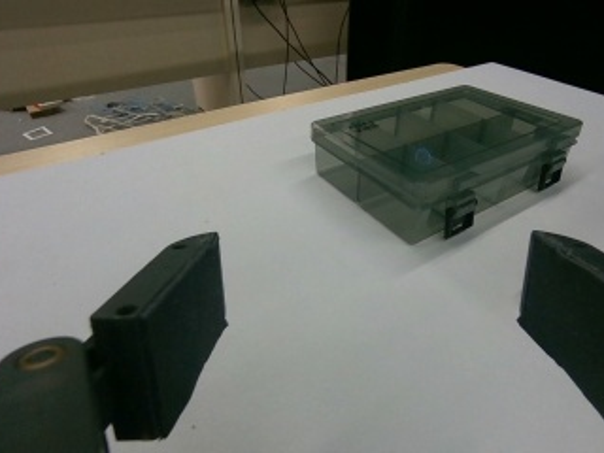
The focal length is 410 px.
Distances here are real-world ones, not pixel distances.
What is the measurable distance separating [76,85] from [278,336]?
1558 mm

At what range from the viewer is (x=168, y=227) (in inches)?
12.35

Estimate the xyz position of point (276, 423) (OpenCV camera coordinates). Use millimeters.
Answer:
(-11, 90, 187)

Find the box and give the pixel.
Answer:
[446, 161]

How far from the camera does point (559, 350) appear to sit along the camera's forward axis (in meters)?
0.084

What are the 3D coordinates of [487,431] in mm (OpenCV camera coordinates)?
(85, 94, 179)

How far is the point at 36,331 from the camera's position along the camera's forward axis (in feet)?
0.780

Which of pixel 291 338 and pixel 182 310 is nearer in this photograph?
pixel 182 310

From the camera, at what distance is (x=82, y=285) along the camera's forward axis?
10.46 inches

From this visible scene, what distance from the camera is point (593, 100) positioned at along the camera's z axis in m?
0.515

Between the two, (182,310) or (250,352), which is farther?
(250,352)

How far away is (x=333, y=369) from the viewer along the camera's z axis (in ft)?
0.687

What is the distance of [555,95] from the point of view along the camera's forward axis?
53.4 cm

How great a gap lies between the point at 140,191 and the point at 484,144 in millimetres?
306

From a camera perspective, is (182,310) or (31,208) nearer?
(182,310)

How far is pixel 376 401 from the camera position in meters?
0.193

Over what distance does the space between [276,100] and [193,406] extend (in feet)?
1.514

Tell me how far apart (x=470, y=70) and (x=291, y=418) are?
616 mm
